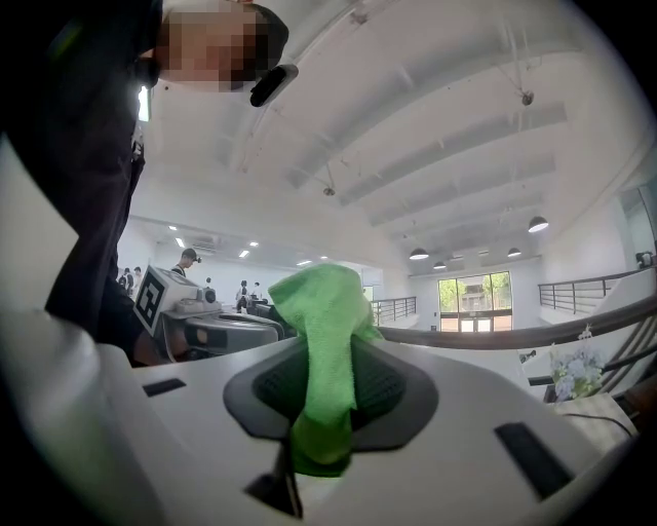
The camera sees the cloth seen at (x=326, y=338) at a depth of ten centimetres.
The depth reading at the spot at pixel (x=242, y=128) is one hundred sixty-three centimetres.
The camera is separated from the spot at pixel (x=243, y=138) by one hundred seventy-seven centimetres.
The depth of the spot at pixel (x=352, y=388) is nine centimetres.
